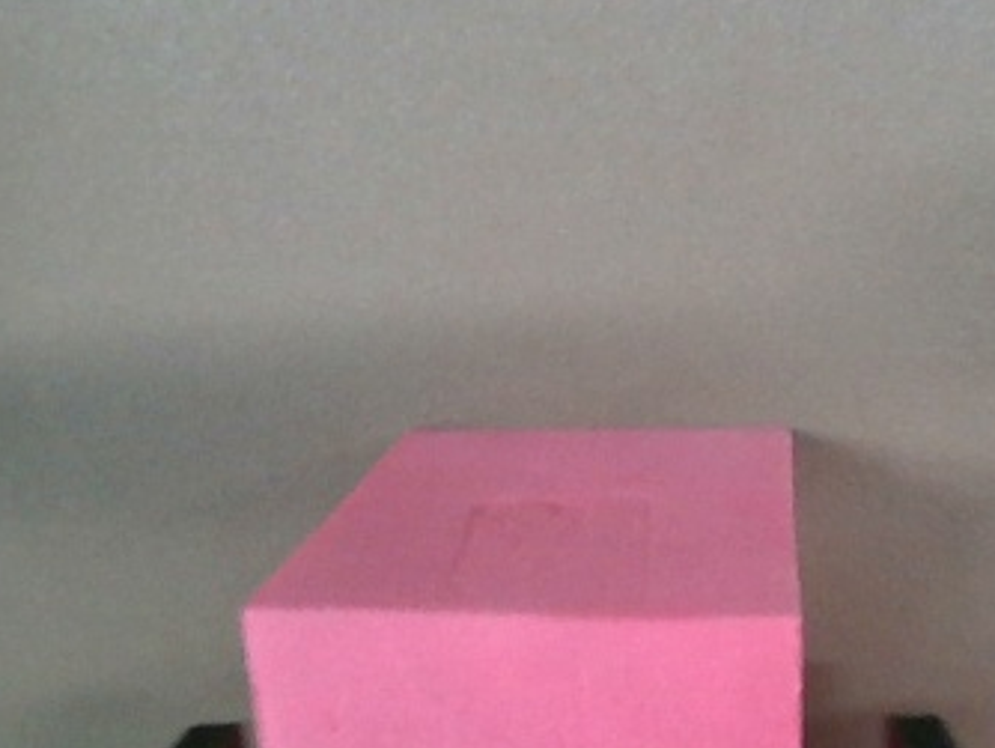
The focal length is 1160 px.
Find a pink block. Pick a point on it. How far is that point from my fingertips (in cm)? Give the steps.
Where the fingertips would meet: pixel (571, 743), depth ≈ 16.4 cm
Pink block: pixel (525, 663), depth ≈ 11.8 cm
Ahead = object depth − fingertip depth = 11.8 − 16.4 = -4.6 cm
Right of the fingertips ≈ -0.2 cm
Down from the fingertips ≈ -2.5 cm
Distance = √(ahead² + right² + down²) = √((-4.6)² + (-0.2)² + (-2.5)²) = 5.2 cm
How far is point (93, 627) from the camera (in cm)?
19.6
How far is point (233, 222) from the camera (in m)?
0.177
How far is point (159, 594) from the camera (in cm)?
19.3
